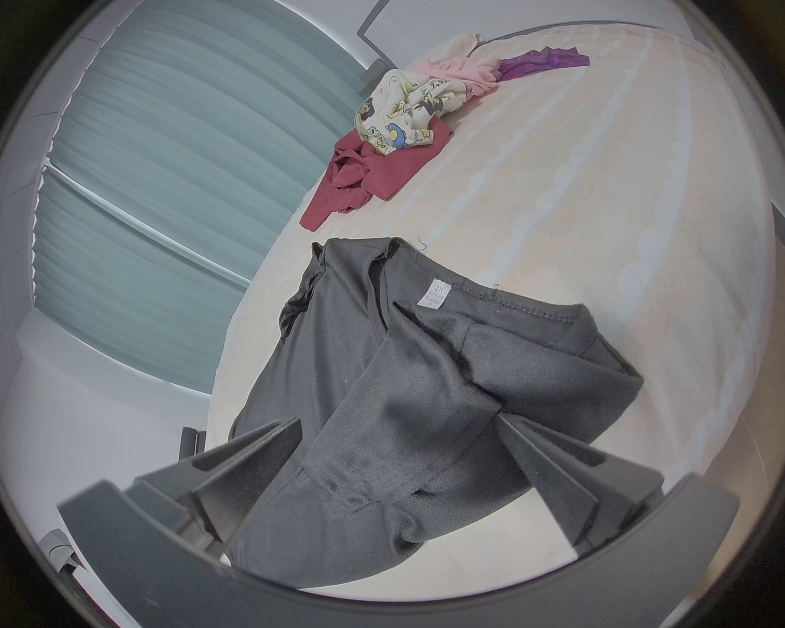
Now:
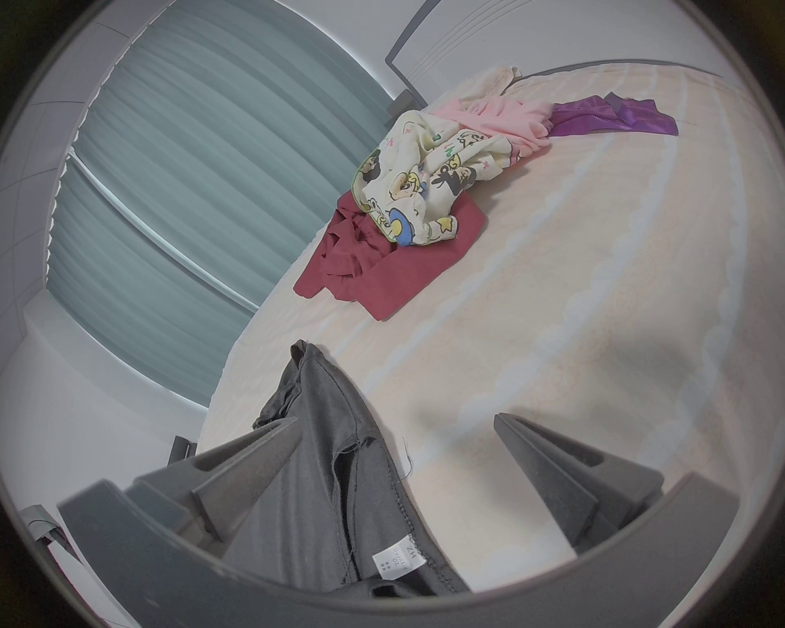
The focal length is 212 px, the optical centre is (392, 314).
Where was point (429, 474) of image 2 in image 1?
[438, 241]
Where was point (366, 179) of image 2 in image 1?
[363, 118]
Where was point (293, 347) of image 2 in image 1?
[314, 247]
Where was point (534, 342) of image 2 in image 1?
[485, 165]
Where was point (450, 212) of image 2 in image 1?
[428, 127]
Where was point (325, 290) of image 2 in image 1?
[332, 214]
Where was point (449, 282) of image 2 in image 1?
[432, 165]
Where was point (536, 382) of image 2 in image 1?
[489, 177]
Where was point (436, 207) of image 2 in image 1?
[418, 121]
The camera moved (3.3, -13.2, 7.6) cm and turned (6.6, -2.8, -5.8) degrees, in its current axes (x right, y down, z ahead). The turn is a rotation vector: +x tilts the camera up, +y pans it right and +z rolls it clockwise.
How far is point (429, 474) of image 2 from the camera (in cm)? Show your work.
In image 1: (438, 241)
Lens distortion: too large to triangulate
Depth ~ 10.6 cm
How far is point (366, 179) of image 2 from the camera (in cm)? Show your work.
In image 1: (363, 118)
Lens distortion: too large to triangulate
Depth ~ 25.0 cm
